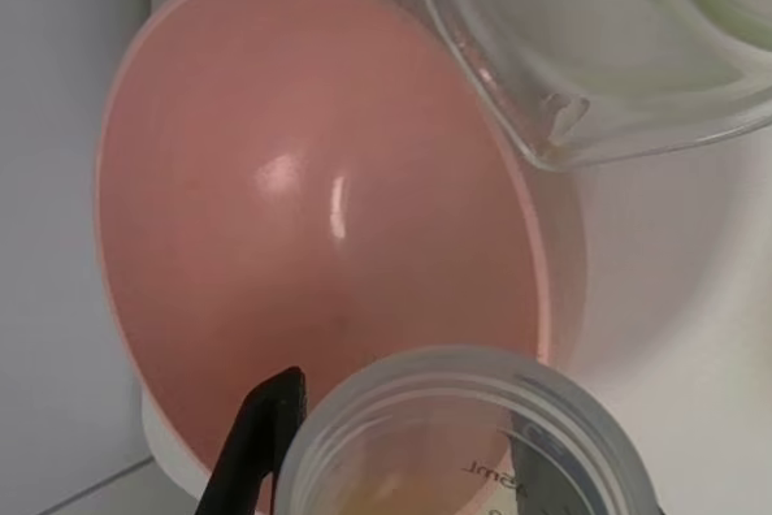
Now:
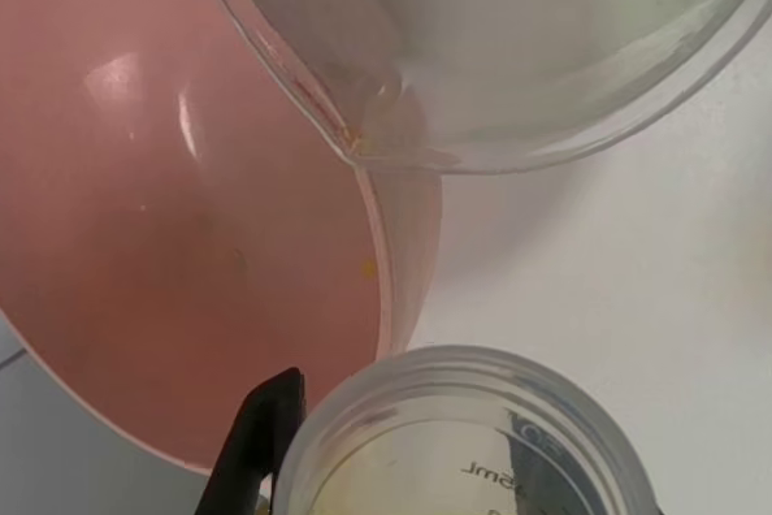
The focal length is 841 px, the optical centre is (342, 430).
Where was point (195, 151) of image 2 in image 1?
[340, 249]
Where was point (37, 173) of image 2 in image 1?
[194, 263]
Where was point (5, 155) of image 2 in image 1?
[169, 244]
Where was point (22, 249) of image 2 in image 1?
[173, 329]
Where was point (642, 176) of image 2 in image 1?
out of view
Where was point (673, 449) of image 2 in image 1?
out of view
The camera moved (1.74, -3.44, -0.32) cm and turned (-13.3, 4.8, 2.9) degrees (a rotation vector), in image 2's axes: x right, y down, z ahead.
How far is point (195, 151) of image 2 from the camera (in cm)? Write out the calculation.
In image 1: (340, 249)
Lens distortion: small
With the camera's turn undone = (340, 249) rotated by (13.3, -4.8, -2.9) degrees = (251, 31)
Parallax in y = 31 − 151 = -120 px
Pixels from centre = 31 − 430 = -399 px
Depth = (focal length × move down − pixels from centre × move ahead) / parallax = (841 × (-3.44) − (-399) × (-0.32)) / (-120) = (-2893.04 − 127.68) / (-120) = -3020.72 / (-120) = 25.2 cm
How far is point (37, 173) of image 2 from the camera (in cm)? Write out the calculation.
In image 1: (194, 263)
Lens distortion: small
With the camera's turn undone = (194, 263) rotated by (13.3, -4.8, -2.9) degrees = (91, 51)
Parallax in y = 51 − 173 = -122 px
Pixels from centre = 51 − 430 = -379 px
Depth = (focal length × move down − pixels from centre × move ahead) / parallax = (841 × (-3.44) − (-379) × (-0.32)) / (-122) = (-2893.04 − 121.28) / (-122) = -3014.32 / (-122) = 24.7 cm
